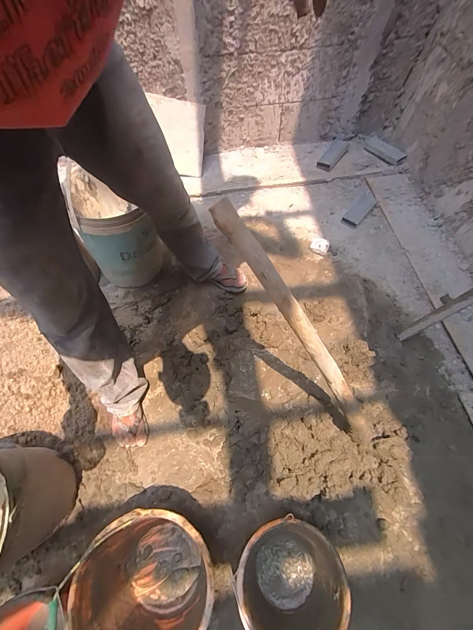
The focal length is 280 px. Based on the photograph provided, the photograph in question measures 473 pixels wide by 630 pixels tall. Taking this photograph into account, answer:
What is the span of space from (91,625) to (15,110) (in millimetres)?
897

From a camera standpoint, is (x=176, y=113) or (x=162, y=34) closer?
(x=162, y=34)

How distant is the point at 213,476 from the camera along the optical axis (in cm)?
82.6

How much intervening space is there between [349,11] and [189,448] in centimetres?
167.6

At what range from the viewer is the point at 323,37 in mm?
1171

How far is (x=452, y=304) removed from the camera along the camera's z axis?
2.654 feet

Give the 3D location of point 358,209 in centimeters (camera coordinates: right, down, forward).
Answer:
(56.6, -48.4, 132.0)

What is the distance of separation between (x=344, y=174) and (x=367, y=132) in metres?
0.306

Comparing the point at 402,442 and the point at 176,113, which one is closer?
the point at 402,442

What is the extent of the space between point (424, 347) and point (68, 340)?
1.107 m

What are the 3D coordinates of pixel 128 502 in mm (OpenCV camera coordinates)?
(-318, 554, 787)

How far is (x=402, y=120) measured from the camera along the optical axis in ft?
4.546

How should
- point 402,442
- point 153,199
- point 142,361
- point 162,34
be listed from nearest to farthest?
point 153,199, point 402,442, point 142,361, point 162,34

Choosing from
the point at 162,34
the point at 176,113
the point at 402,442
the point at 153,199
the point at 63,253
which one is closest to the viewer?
the point at 63,253

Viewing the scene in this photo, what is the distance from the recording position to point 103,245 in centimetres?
96.3

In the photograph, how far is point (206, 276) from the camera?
43.56 inches

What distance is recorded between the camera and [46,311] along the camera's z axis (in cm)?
54.5

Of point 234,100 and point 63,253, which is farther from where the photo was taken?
point 234,100

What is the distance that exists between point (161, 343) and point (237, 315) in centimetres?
31.1

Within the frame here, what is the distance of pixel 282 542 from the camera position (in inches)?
28.82

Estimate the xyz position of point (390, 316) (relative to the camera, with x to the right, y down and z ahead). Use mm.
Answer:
(591, 8, 1072)

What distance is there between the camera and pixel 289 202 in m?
1.384

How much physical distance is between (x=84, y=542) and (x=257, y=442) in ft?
1.882
